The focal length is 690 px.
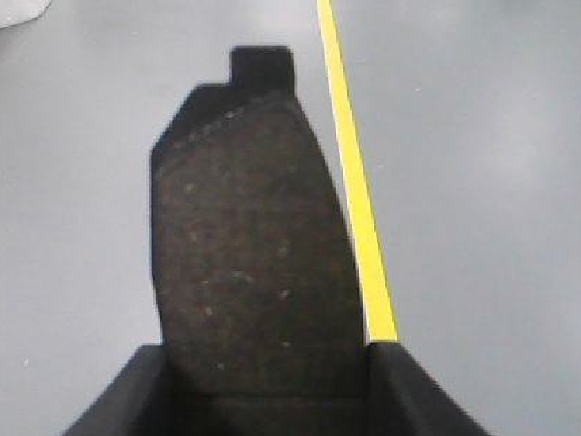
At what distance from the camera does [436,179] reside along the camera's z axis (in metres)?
1.845

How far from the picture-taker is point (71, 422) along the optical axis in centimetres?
129.1

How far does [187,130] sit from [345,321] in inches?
1.69

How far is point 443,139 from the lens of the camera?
198.9cm

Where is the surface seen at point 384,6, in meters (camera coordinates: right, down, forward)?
(0.375, -0.845, 2.783)

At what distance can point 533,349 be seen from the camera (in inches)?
54.17

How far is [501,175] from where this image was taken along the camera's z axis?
183.9 cm

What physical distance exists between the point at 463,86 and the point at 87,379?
1481mm

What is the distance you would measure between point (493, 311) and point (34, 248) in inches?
42.99

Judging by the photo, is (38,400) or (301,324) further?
(38,400)

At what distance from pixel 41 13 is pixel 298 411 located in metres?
3.131

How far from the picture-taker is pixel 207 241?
0.384 ft

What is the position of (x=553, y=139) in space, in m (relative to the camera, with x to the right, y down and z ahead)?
(0.728, -0.217, 1.955)

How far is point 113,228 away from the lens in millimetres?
1752

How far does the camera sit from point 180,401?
0.389 feet

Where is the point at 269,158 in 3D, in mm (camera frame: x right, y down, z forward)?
(-4, -10, 117)

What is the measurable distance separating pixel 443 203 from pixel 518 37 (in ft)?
3.381

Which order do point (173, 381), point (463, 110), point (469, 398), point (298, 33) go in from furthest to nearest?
point (298, 33) > point (463, 110) > point (469, 398) > point (173, 381)

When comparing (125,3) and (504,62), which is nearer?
(504,62)

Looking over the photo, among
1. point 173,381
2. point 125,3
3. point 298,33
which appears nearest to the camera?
point 173,381

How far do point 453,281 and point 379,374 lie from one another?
1.466 meters

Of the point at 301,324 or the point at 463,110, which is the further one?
the point at 463,110

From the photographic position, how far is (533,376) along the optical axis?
4.350ft
